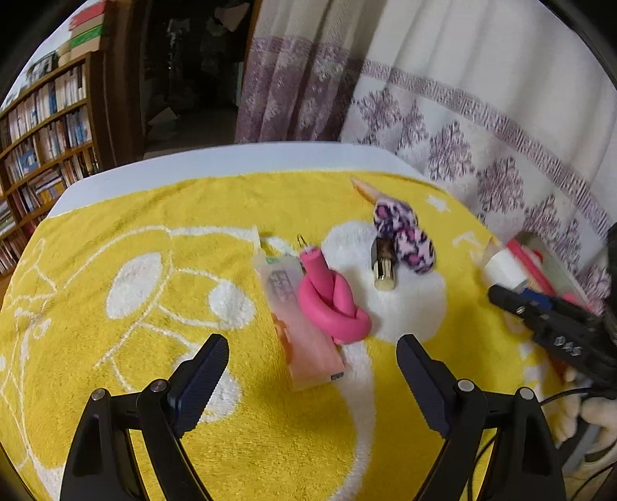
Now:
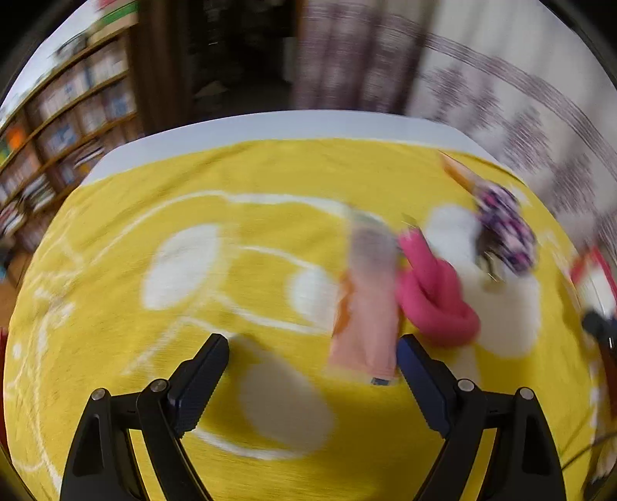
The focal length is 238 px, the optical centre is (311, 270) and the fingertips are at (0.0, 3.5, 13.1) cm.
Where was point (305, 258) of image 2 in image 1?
[221, 275]
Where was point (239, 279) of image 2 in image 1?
[174, 294]
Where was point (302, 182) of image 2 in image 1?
[225, 215]
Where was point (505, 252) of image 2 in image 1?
[398, 256]
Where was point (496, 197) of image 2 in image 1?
[389, 210]
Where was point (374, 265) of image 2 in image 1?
[273, 278]
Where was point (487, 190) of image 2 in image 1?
[382, 205]
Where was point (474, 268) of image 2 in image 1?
[370, 273]
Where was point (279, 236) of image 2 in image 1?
[204, 259]
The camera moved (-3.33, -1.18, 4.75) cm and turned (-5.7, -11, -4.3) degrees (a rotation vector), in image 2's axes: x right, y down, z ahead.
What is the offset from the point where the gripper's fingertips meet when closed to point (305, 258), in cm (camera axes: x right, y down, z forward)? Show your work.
In image 1: (221, 275)
Lens distortion: too large to triangulate
Depth by eye ~ 15.1 cm
Right of the camera = (x - centre x) * depth / focal length = (305 - 311) * 15.1 / 238 = -0.4 cm
Down from the camera = (y - centre y) * depth / focal length = (258 - 270) * 15.1 / 238 = -0.8 cm
From the fingertips = (right, down, depth) - fingertips = (-0.4, -0.8, 15.1) - (0.0, 3.5, 13.1) = (-0.4, -4.3, 2.0) cm
Would closing now pinch that exact spot? no
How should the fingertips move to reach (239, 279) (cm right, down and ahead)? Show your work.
In image 1: (174, 294)
Lens distortion: too large to triangulate
Depth by eye ~ 13.9 cm
Right of the camera ~ -4.4 cm
Down from the camera ~ 0.5 cm
From the fingertips = (right, down, depth) - fingertips = (-4.4, 0.5, 13.9) - (0.0, 3.5, 13.1) = (-4.4, -3.0, 0.8) cm
Would closing now pinch that exact spot? no
